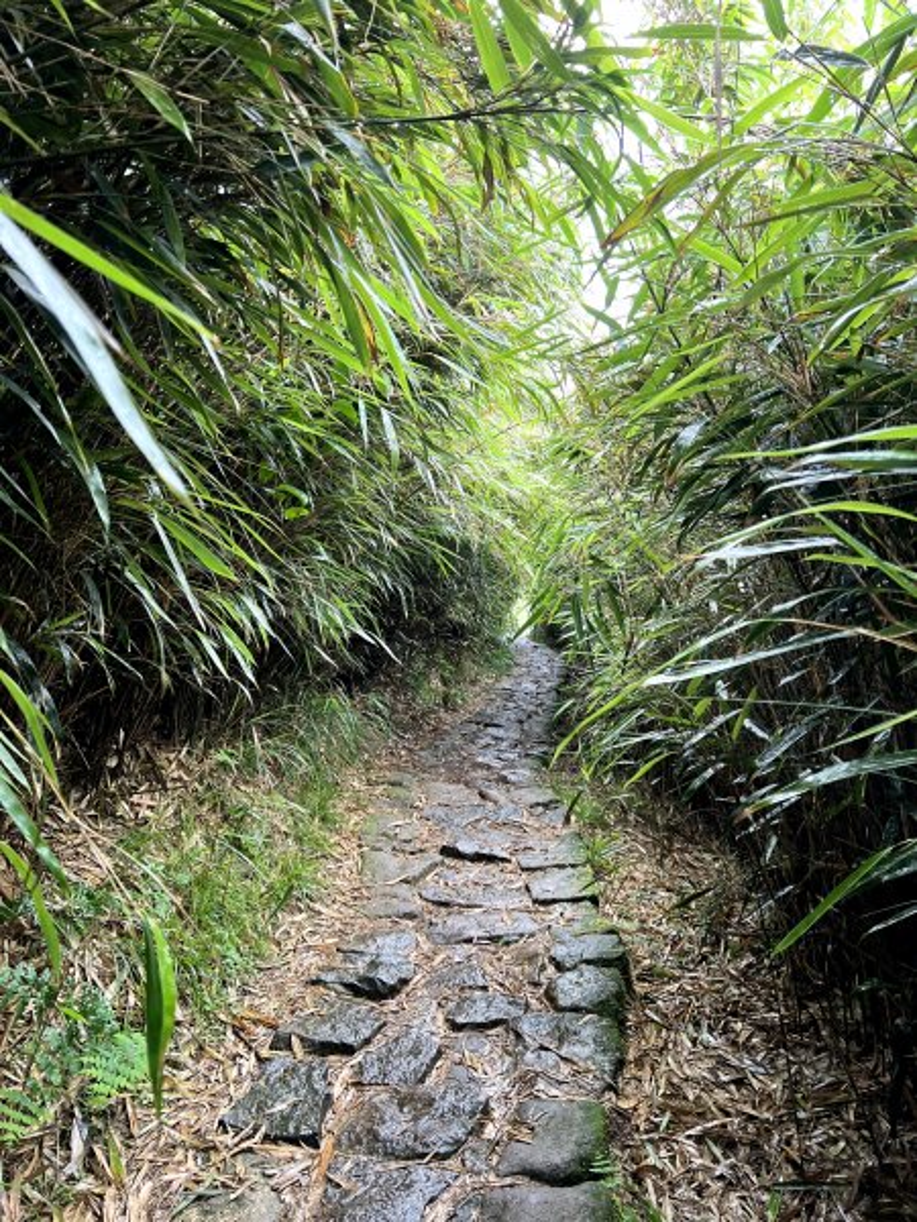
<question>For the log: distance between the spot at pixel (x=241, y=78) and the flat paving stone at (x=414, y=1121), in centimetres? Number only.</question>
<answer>208.6</answer>
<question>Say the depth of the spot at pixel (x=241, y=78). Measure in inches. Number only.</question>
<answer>47.7</answer>
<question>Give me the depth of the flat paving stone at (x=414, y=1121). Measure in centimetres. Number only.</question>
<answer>188.3</answer>
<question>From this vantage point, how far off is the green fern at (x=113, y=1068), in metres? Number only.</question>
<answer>1.694</answer>
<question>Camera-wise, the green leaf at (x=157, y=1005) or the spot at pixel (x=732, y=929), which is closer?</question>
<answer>green leaf at (x=157, y=1005)</answer>
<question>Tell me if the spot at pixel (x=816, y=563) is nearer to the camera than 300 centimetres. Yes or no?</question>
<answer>yes</answer>
